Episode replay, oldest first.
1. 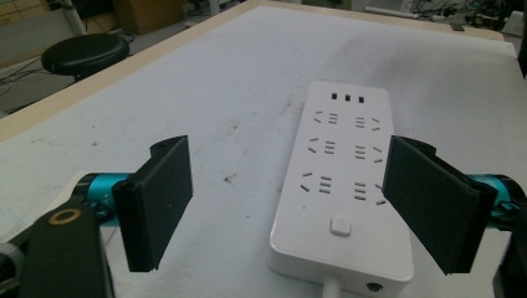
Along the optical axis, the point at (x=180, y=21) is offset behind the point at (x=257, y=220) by 90.8in.
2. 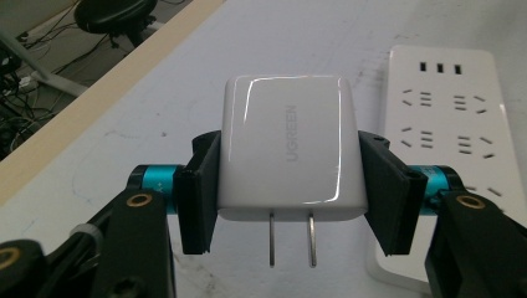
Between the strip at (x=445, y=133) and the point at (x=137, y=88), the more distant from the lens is the point at (x=137, y=88).
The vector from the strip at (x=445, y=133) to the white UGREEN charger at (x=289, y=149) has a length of 6.8in.
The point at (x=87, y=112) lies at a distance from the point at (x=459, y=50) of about 15.8in.
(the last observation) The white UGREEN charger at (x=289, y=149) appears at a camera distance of 3.6in.
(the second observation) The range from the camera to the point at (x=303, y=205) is 3.3in.
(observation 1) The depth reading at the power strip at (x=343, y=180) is 8.0in.
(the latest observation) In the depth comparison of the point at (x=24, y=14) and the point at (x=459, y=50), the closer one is the point at (x=459, y=50).
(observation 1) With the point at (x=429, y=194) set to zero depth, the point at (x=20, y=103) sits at 56.6in.
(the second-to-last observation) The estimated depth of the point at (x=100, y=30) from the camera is 85.7in.
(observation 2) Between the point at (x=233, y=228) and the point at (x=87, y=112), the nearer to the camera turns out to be the point at (x=233, y=228).
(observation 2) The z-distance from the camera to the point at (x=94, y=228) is 2.6in.
